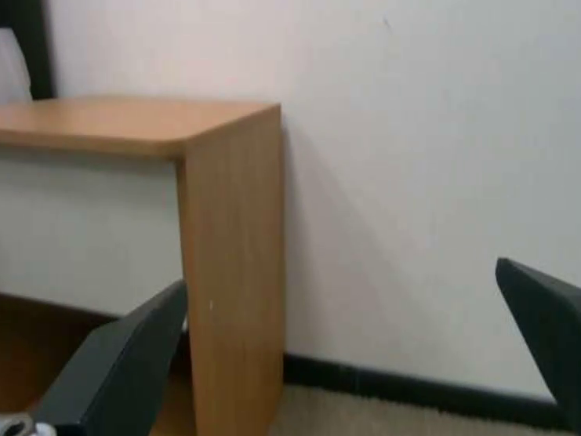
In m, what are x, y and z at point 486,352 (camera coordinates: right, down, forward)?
(0.364, 0.187, 0.673)

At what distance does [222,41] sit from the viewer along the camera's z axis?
0.690 metres

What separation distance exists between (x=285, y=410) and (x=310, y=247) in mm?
247

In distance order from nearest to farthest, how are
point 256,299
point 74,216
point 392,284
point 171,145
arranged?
1. point 171,145
2. point 74,216
3. point 256,299
4. point 392,284

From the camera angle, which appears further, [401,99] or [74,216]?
[401,99]

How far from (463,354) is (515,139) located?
305 millimetres

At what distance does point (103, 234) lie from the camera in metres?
0.433

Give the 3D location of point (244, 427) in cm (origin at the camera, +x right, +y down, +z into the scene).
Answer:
(-7.1, 24.4, 58.2)

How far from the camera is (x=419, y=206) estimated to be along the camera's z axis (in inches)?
25.68

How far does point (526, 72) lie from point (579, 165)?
14.0cm

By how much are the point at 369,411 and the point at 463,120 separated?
17.36 inches

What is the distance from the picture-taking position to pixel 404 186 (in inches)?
25.67

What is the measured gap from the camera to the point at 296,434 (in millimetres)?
689

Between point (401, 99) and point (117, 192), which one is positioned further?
point (401, 99)

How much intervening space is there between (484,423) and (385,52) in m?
0.546

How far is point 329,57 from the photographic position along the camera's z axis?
64.4cm

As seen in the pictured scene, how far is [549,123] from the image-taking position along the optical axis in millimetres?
569

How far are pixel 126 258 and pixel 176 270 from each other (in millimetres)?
61

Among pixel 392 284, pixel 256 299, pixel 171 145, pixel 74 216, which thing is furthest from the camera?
pixel 392 284

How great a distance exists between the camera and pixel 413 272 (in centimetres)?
68.0

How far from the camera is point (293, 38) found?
65.4cm

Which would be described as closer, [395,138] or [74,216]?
[74,216]

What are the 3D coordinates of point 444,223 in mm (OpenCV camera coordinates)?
(268, 7, 646)
